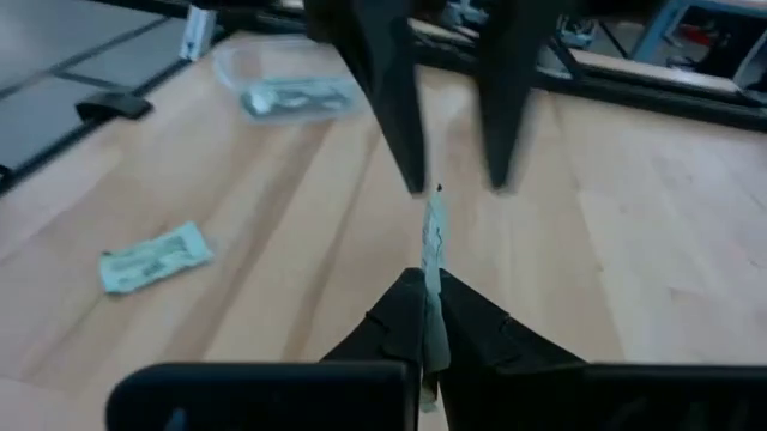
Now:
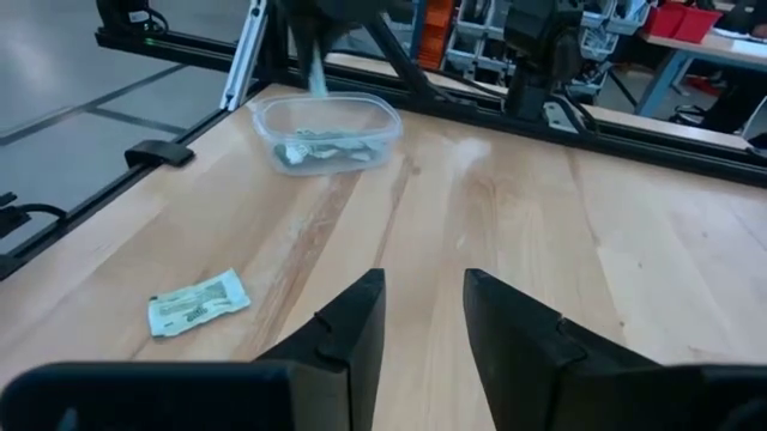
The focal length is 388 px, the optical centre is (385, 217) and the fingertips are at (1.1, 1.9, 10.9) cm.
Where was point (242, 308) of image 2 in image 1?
[204, 261]
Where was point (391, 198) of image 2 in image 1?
[364, 147]
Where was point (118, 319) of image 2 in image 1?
[67, 276]
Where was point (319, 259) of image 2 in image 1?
[286, 212]
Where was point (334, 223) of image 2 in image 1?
[303, 175]
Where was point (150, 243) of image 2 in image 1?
[104, 198]
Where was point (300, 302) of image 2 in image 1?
[266, 253]
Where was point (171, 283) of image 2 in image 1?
[126, 238]
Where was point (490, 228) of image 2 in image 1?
[469, 176]
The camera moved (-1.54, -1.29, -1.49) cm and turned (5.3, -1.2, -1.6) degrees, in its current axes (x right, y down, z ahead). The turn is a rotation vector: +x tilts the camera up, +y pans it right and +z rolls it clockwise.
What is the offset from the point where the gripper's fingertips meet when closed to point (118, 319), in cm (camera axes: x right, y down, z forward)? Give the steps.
Same point in image 1: (67, 276)
Lens distortion: small
Without the rotation = (67, 276) rotated by (-5.3, 1.2, 1.6) degrees = (73, 303)
Shift in x = 73 - 118 = -45 px
Pixels from centre = 73 - 385 = -312 px
Depth = (focal length × move right - pixels from centre × move ahead) / shift = (388 × (-1.54) - (-312) × (-1.49)) / (-45) = (-597.52 - 464.88) / (-45) = -1062.4 / (-45) = 23.6 cm
Right of the camera ≈ -16.5 cm
Down from the camera ≈ 6.3 cm
From the fingertips = (right, down, depth) - fingertips = (-16.5, 6.3, 23.6) - (1.1, 1.9, 10.9) = (-17.6, 4.4, 12.7) cm
Between the fingers? no
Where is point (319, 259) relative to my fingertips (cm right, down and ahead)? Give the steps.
Same point in image 1: (286, 212)
Lens distortion: small
Without the rotation = (286, 212) rotated by (-5.3, 1.2, 1.6) degrees = (294, 245)
Shift in x = 294 - 319 = -25 px
Pixels from centre = 294 - 385 = -91 px
Depth = (focal length × move right - pixels from centre × move ahead) / shift = (388 × (-1.54) - (-91) × (-1.49)) / (-25) = (-597.52 - 135.59) / (-25) = -733.11 / (-25) = 29.3 cm
Right of the camera = (x - centre x) × depth / focal length = (319 - 385) × 29.3 / 388 = -5.0 cm
Down from the camera = (y - centre y) × depth / focal length = (259 - 217) × 29.3 / 388 = 3.2 cm
From the fingertips = (right, down, depth) - fingertips = (-5.0, 3.2, 29.3) - (1.1, 1.9, 10.9) = (-6.1, 1.3, 18.4) cm
Between the fingers? no
